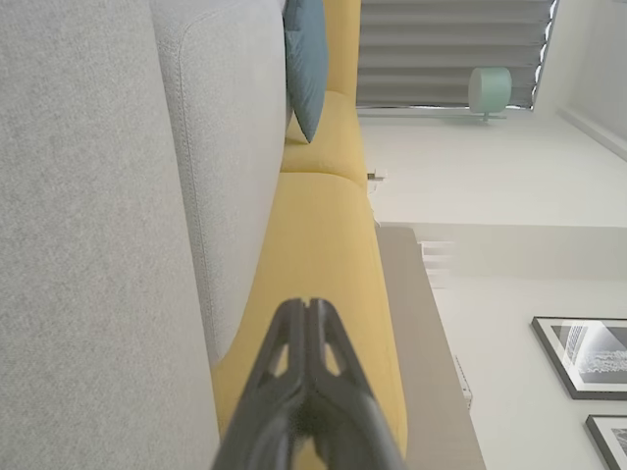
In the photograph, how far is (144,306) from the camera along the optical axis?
318 mm

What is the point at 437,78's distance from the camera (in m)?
3.730

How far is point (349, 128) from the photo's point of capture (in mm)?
2228

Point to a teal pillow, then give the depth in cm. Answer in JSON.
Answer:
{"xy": [306, 40], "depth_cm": 164.9}

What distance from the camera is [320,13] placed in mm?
1787

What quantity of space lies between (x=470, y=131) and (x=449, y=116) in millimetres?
405

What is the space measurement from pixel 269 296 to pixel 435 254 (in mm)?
1295

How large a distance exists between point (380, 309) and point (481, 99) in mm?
2634

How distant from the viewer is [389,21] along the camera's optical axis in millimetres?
3559

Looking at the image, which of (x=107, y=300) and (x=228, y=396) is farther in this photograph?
(x=228, y=396)

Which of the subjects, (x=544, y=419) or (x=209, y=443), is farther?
(x=544, y=419)

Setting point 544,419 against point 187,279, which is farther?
point 544,419

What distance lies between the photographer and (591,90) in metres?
3.516

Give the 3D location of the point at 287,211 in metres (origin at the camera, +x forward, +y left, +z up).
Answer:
(1.447, 0.080, 0.069)

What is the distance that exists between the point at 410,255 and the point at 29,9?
5.773ft

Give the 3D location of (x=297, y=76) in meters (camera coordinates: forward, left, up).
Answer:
(1.673, 0.054, 0.539)

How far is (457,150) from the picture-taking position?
298.4 cm

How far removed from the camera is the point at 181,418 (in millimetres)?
390
